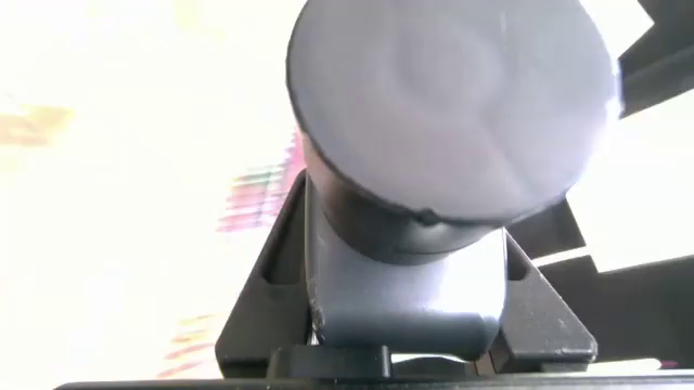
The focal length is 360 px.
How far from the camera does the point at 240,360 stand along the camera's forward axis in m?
0.07
